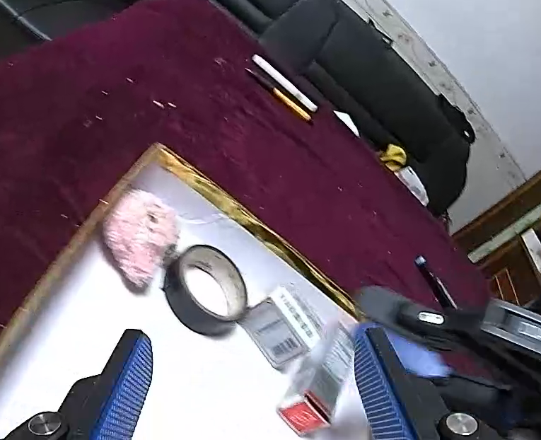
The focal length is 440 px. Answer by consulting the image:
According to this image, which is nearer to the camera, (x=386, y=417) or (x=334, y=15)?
(x=386, y=417)

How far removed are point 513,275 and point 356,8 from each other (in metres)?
1.14

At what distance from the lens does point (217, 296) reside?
267 mm

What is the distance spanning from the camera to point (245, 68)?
55.3cm

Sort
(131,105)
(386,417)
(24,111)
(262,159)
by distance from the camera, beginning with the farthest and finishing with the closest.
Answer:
(262,159) > (131,105) > (24,111) > (386,417)

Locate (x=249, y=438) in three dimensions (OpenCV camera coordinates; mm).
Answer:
(-11, 124, 224)

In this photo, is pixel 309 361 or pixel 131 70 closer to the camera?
pixel 309 361

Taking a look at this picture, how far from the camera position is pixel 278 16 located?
130.8 centimetres

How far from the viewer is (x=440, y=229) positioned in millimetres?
806

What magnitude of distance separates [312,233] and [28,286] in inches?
11.23

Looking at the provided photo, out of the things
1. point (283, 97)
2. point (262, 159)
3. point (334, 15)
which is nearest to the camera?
point (262, 159)

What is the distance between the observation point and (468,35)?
1474 mm

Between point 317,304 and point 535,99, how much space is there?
1.76m

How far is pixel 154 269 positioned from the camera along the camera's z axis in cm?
22.6

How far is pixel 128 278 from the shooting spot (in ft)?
0.76

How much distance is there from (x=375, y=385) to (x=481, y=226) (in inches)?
70.80

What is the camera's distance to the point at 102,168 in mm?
268

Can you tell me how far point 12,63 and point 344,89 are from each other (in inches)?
51.83

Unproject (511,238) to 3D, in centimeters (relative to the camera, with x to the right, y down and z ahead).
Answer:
(94.0, 6.9, 150.2)

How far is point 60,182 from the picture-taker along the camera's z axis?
9.25 inches

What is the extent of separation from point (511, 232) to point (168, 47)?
5.180 ft

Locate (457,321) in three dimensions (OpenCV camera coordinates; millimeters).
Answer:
(80, 43, 169)
